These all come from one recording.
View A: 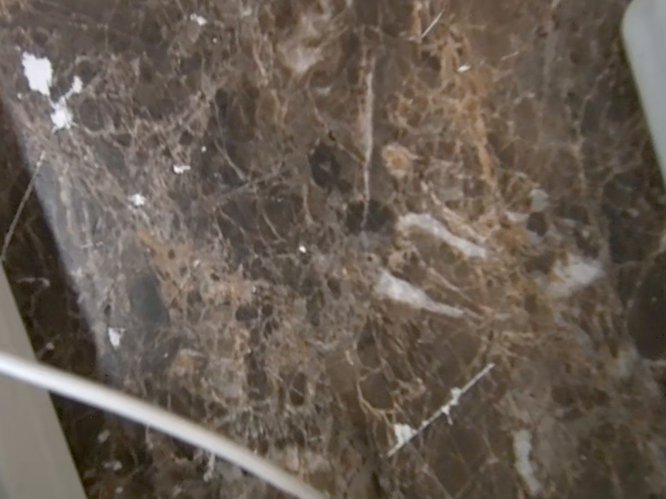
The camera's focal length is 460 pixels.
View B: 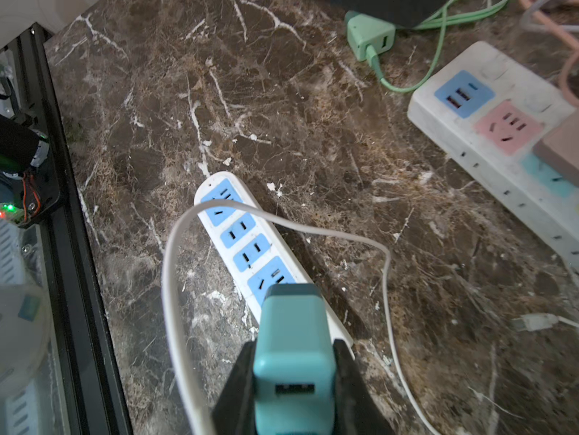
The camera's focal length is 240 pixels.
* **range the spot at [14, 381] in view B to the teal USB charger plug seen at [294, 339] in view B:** 34.5 centimetres
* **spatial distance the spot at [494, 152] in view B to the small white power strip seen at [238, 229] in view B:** 21.4 centimetres
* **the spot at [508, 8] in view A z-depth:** 13.2 centimetres
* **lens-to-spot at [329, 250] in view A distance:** 12.0 centimetres
